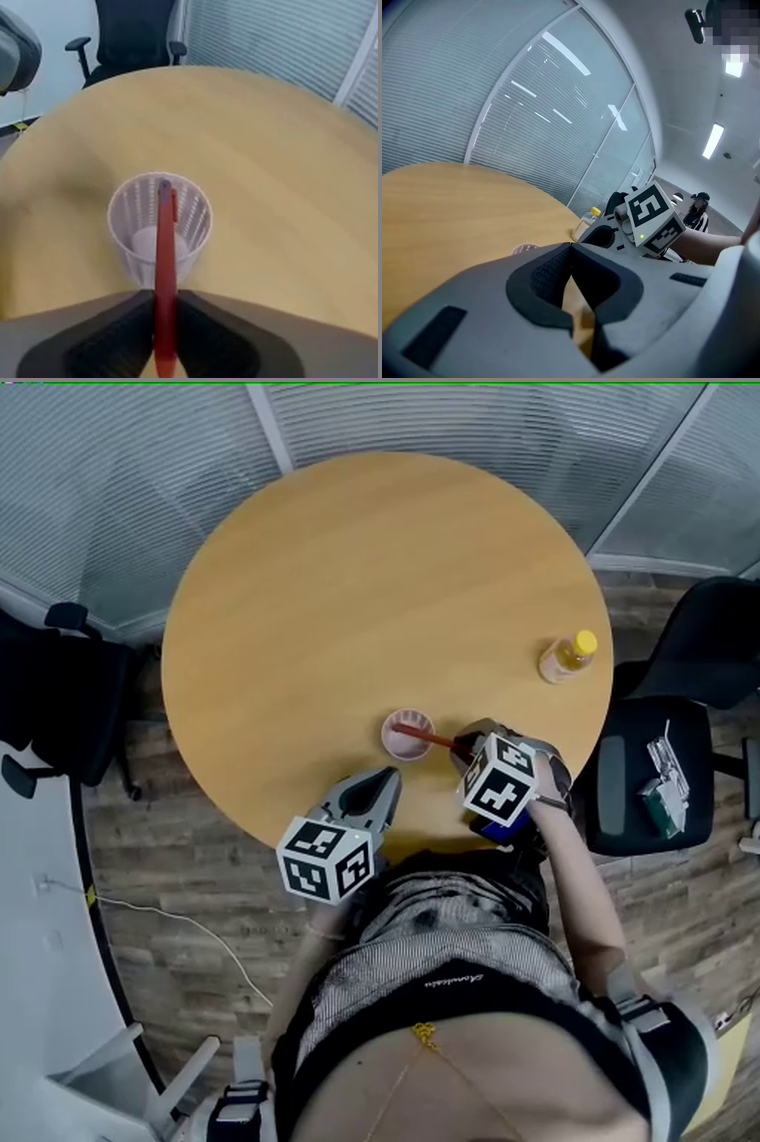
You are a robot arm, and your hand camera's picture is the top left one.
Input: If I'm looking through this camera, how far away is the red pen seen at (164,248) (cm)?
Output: 13.0 cm
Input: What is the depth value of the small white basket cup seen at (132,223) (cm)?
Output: 22.4 cm
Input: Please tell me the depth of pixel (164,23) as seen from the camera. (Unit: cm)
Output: 111.4 cm
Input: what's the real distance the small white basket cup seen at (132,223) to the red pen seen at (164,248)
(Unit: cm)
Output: 10.4 cm
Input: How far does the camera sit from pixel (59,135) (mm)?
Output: 347 mm
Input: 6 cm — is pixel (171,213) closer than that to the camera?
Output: No
